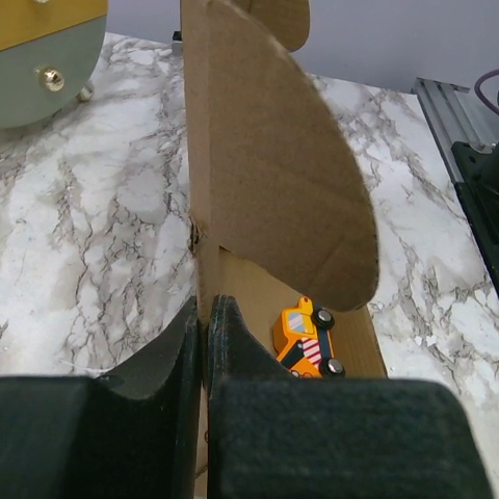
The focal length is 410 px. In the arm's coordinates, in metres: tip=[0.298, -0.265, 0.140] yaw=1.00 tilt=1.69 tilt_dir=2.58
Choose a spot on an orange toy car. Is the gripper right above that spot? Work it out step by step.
Orange toy car: pixel (303, 342)
Where the gripper would land: (191, 444)
Error right in the picture ≈ 0.067 m
Error up in the picture ≈ 0.056 m
Picture right, in the arm's axes = (cos(yaw), sin(yaw)) = (cos(1.00), sin(1.00)) = (0.540, 0.841)
Picture up, in the arm's axes = (-sin(yaw), cos(yaw)) = (-0.841, 0.540)
Move = error right * picture right + error up * picture up = 0.067 * (0.540, 0.841) + 0.056 * (-0.841, 0.540) = (-0.011, 0.087) m
Target = tip + move = (0.298, -0.265) + (-0.011, 0.087) = (0.287, -0.178) m
Distance to move = sqrt((-0.011)^2 + 0.087^2) = 0.088 m
Lined up (within 0.02 m)? 0.088 >= 0.02, so no
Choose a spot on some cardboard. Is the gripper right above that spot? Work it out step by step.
Cardboard: pixel (282, 213)
Where the gripper would land: (191, 444)
Error right in the picture ≈ 0.014 m
Error up in the picture ≈ -0.015 m (measured parallel to the ground, though from here the point appears above the landing spot)
Picture right, in the arm's axes = (cos(yaw), sin(yaw)) = (cos(1.00), sin(1.00)) = (0.540, 0.841)
Picture up, in the arm's axes = (-sin(yaw), cos(yaw)) = (-0.841, 0.540)
Move = error right * picture right + error up * picture up = 0.014 * (0.540, 0.841) + (-0.015) * (-0.841, 0.540) = (0.020, 0.004) m
Target = tip + move = (0.298, -0.265) + (0.020, 0.004) = (0.318, -0.261) m
Distance to move = sqrt(0.020^2 + 0.004^2) = 0.02040 m
Lined up (within 0.02 m)? 0.02040 >= 0.02, so no
